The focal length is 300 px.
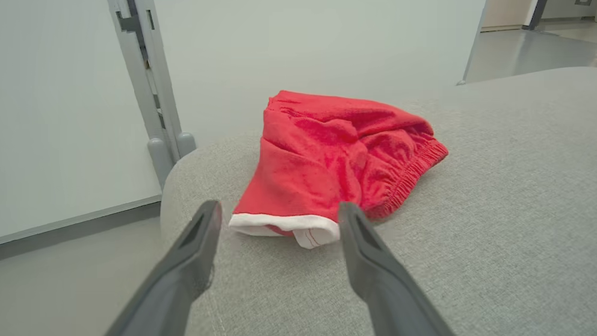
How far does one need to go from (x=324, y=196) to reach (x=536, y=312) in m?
0.154

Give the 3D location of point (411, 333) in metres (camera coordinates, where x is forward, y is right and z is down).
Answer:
(0.062, 0.024, 0.035)

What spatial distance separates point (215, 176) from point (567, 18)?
17.127ft

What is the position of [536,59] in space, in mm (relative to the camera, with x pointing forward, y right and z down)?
(2447, 1830, -831)

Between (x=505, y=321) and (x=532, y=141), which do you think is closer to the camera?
(x=505, y=321)

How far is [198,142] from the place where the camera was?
73.0 centimetres

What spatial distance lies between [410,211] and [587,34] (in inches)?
177.57

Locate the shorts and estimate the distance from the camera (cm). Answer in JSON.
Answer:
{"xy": [332, 156], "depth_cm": 25.1}

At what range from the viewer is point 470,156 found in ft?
1.138

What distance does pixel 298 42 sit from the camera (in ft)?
2.415

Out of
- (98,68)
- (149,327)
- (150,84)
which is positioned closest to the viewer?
(149,327)

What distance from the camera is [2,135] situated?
52.4cm

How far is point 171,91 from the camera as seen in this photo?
0.647 m

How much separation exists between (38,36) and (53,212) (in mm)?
392

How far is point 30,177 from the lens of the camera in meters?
0.579

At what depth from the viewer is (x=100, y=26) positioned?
21.03 inches

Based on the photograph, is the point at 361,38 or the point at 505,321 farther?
the point at 361,38

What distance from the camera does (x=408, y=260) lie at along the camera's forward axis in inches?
8.88

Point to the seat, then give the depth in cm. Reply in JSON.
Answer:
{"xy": [515, 223], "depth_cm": 25.8}
